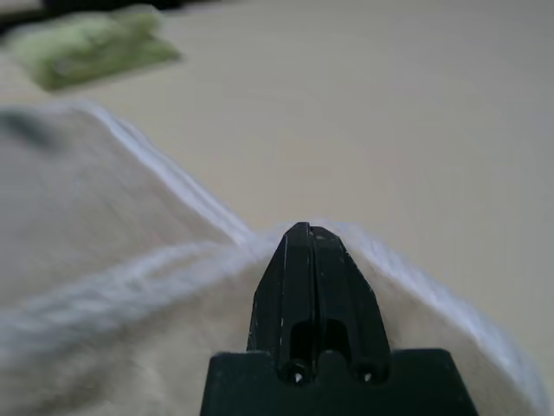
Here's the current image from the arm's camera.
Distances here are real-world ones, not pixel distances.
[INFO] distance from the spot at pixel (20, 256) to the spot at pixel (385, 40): 52.7 centimeters
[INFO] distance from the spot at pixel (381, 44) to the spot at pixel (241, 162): 36.2 centimeters
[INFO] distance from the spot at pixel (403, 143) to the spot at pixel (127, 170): 20.5 centimeters
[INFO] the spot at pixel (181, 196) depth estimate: 21.0 centimeters
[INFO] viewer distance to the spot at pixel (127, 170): 23.3 centimeters
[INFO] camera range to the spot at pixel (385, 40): 50.6 centimeters
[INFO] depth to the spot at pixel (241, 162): 24.5 centimeters
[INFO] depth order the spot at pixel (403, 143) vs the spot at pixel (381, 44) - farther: the spot at pixel (381, 44)
